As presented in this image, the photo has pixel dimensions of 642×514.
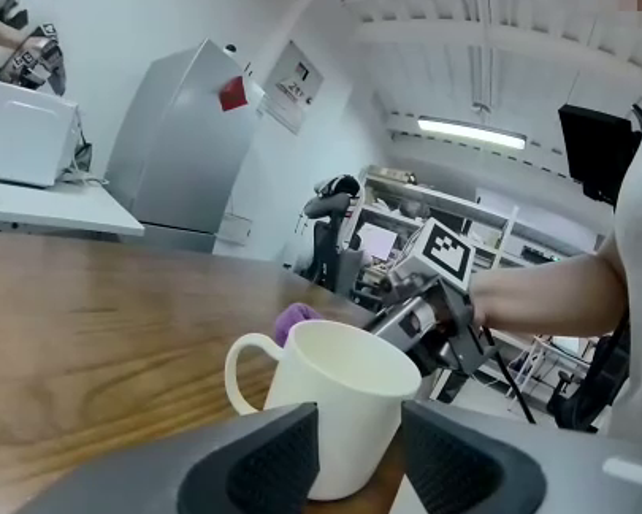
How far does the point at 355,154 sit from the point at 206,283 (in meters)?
3.111

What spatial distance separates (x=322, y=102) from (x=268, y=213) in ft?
3.869

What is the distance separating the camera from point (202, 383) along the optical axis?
0.187 m

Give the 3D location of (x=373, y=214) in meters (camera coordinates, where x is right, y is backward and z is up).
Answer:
(0.767, -3.495, 0.637)

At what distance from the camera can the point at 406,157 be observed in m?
3.710

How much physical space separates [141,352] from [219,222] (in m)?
1.345

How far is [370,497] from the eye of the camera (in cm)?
11.6

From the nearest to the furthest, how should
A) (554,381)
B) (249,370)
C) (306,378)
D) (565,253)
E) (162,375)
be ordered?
(306,378) < (162,375) < (249,370) < (554,381) < (565,253)

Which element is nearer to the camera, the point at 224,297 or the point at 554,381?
the point at 224,297

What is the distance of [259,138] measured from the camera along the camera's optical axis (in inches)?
70.94

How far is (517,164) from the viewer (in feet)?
9.032

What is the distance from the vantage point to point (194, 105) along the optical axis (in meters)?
0.989

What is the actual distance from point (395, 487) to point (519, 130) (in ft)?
12.028

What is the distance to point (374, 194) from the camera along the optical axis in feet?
11.742

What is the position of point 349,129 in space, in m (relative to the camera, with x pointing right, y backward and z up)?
(0.317, -2.817, 1.592)

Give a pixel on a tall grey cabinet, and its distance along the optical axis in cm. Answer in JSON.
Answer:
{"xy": [170, 143], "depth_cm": 97.8}

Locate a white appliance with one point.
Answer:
(29,143)

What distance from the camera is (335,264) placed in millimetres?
1459

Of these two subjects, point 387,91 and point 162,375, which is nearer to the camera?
point 162,375
